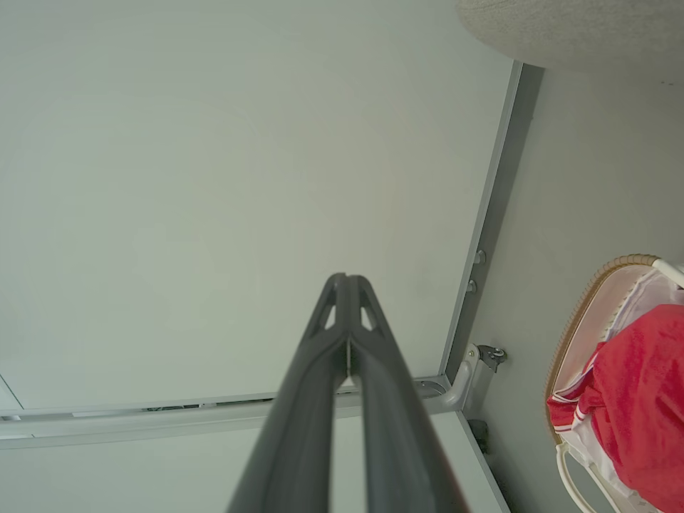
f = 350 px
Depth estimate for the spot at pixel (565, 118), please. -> 63.2 centimetres.
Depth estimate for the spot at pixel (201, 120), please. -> 63.0 centimetres.
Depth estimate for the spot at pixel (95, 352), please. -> 78.3 centimetres.
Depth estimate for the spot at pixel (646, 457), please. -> 33.0 centimetres.
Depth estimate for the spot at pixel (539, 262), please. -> 69.6 centimetres.
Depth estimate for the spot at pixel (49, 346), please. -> 76.7 centimetres.
